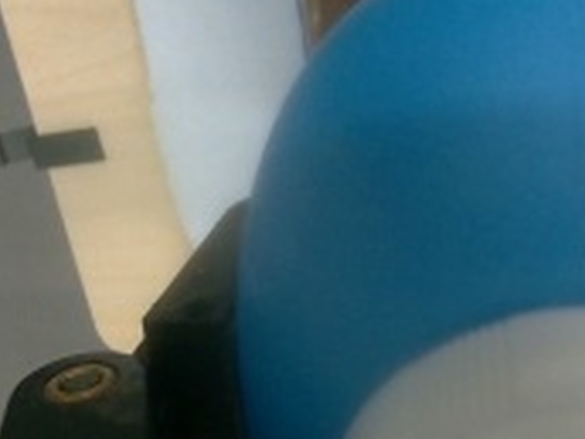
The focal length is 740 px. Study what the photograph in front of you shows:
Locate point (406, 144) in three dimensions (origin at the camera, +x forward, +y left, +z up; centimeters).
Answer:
(7.9, -1.2, 0.8)

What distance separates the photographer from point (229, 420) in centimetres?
9.4

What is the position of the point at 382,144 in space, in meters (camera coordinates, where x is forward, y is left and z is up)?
(0.081, -0.010, 0.008)

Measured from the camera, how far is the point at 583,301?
6.9 centimetres

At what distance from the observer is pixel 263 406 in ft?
0.293

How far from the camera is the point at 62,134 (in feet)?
1.576

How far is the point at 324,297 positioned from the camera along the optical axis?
0.083 meters

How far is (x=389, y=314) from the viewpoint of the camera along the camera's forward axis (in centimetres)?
7.7

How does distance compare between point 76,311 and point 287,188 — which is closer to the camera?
point 287,188

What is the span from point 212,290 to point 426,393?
0.040m

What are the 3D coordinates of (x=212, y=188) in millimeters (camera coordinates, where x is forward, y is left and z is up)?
(465, 46, 19)

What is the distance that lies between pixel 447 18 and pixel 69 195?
444mm

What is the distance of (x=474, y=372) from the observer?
65 mm

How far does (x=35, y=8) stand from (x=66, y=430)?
41.8 cm

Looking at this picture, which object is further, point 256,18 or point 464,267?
point 256,18

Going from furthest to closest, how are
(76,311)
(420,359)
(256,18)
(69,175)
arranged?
(76,311) → (69,175) → (256,18) → (420,359)

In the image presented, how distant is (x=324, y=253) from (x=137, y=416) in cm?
2.6

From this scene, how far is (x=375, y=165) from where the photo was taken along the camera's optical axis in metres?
0.081

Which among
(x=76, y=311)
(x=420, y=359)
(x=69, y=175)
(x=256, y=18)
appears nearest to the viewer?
(x=420, y=359)

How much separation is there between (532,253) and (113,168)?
1.421 ft

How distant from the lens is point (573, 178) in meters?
0.072

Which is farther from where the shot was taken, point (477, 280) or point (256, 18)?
point (256, 18)

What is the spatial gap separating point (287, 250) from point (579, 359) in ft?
0.122
